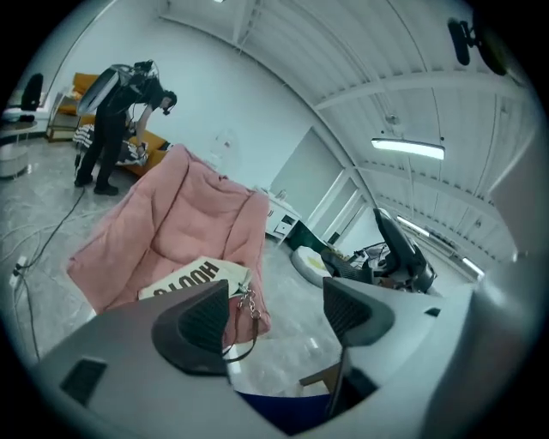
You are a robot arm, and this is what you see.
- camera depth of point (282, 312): 114.2cm
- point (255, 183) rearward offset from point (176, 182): 185.0cm
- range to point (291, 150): 235.0cm
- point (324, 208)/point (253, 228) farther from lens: Point (324, 208)
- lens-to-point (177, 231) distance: 53.6cm
